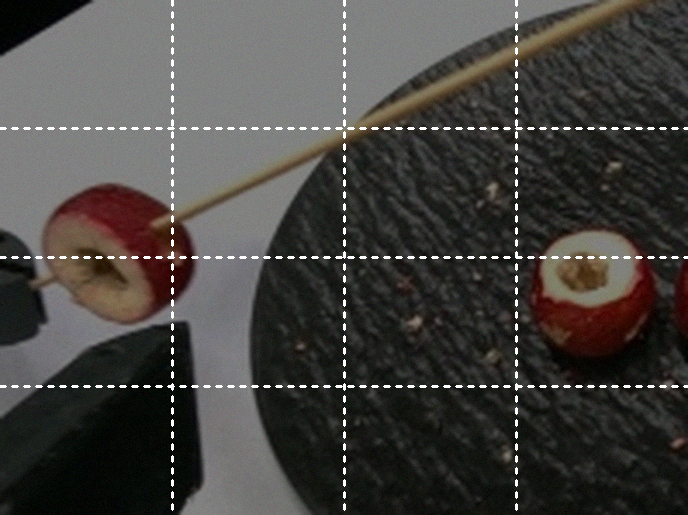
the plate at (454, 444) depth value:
17.7 cm
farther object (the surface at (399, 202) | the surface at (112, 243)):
the surface at (399, 202)
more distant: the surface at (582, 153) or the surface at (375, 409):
the surface at (582, 153)
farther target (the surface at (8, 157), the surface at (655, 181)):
the surface at (8, 157)
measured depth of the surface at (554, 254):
18.3 cm
